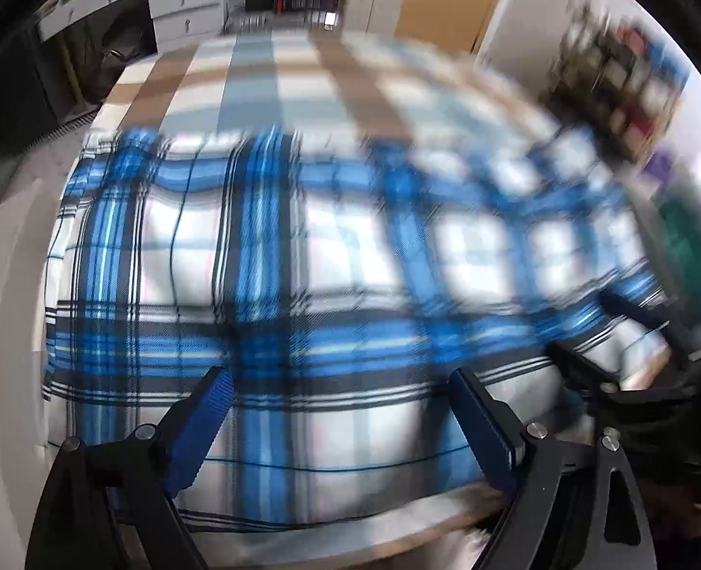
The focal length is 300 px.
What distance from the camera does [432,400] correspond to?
12.4 cm

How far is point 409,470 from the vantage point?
4.31 inches

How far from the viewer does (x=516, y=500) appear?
0.147 feet

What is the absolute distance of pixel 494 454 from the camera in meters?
0.073

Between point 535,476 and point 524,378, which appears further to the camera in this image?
point 524,378

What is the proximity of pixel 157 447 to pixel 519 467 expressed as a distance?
101mm

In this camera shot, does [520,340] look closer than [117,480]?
No

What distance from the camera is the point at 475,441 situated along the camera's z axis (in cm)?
8.9

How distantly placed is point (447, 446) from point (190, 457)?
0.106 metres

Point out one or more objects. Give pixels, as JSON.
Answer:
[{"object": "pale checked cloth", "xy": [253, 75]}, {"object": "cluttered shelf", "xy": [622, 75]}, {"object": "wooden door", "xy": [444, 2]}]

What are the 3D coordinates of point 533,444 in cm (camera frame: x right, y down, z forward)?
(5.3, 4.5, 6.4)

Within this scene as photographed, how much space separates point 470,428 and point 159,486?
101 mm

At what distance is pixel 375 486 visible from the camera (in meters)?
0.104

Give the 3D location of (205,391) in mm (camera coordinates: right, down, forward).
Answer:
(-51, 37, 91)

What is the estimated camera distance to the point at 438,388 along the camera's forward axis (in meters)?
0.126

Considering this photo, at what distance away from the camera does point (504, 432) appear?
73 millimetres

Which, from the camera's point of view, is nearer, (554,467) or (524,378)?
(554,467)

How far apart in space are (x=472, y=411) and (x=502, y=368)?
0.050 meters
